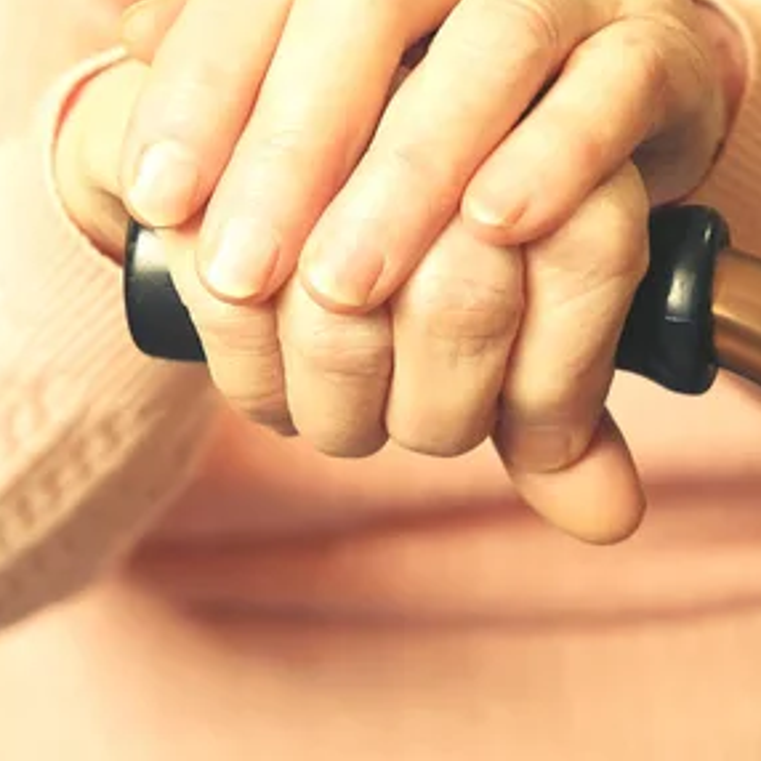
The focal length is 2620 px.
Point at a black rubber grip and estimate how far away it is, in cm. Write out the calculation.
Position in the image: (642, 341)
Endpoints: (126, 304), (711, 304)
Size in pixels = 711 - 126 = 585 px
Physical size ~ 12.0 cm
Distance = focal length * physical size / size in pixels = 2620 * 12.0 / 585 = 53.7 cm
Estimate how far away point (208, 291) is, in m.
0.535
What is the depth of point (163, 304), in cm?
54.8
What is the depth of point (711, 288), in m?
0.531
